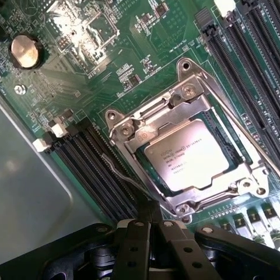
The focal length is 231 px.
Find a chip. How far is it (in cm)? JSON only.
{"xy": [190, 154], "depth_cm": 14.3}
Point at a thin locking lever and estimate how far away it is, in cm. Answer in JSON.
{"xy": [117, 173], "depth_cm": 16.8}
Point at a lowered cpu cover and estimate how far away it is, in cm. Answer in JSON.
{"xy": [197, 100], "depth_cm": 13.0}
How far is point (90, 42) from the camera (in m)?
0.139
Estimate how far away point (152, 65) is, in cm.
13.6
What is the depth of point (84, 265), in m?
0.095
